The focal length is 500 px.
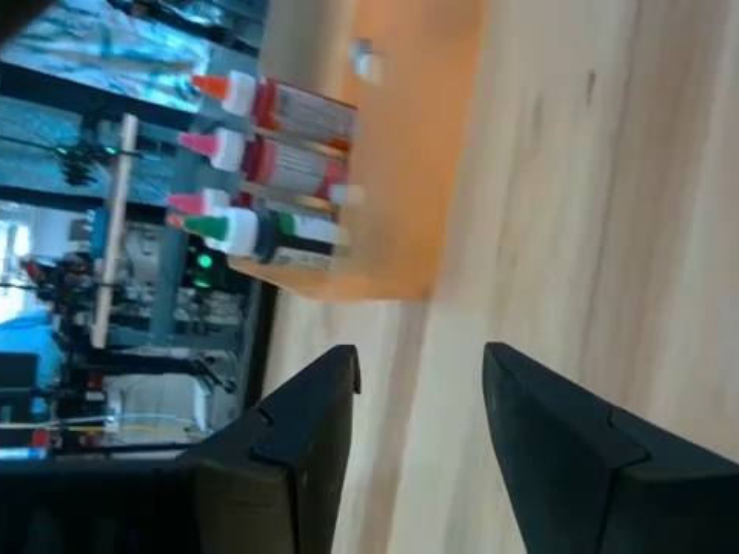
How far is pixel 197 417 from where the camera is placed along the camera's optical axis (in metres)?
3.343

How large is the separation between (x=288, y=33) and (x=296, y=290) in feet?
0.808

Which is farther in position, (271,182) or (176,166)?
(176,166)

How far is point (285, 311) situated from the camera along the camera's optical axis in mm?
455

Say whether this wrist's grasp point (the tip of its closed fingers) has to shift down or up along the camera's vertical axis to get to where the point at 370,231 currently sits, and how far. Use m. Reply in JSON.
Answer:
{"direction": "up", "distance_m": 0.044}

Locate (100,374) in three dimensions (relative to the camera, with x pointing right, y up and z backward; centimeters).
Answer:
(-152.1, -55.4, -281.9)

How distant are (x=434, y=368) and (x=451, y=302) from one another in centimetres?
3.7

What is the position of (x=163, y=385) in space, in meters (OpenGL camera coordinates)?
(-1.379, -0.730, -3.346)

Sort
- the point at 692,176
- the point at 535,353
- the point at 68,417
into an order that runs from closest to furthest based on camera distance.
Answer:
the point at 692,176 → the point at 535,353 → the point at 68,417

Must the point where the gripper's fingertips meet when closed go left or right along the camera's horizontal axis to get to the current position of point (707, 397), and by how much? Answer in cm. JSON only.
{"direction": "right", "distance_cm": 9.4}

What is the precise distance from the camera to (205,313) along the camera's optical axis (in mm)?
3017

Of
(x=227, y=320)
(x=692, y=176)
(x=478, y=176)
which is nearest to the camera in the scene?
(x=692, y=176)

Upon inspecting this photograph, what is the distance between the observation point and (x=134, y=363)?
298.2 cm

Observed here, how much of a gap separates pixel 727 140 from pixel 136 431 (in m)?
3.630

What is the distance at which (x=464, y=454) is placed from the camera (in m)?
0.241

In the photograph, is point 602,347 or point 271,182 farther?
point 271,182

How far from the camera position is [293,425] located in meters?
0.069

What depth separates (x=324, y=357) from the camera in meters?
0.098

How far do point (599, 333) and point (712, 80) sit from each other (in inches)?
3.69

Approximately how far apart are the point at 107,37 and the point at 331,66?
148.84 inches

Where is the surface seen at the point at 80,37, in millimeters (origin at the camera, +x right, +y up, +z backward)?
(-1947, 1615, -3368)

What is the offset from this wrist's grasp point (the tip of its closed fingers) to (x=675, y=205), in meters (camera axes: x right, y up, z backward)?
(0.094, 0.045, -0.060)

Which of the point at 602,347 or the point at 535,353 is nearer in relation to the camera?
the point at 602,347

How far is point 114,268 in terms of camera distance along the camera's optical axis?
2421 mm

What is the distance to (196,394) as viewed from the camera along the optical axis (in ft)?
11.061

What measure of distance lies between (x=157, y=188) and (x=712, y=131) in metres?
3.040

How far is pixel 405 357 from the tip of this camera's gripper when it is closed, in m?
0.184
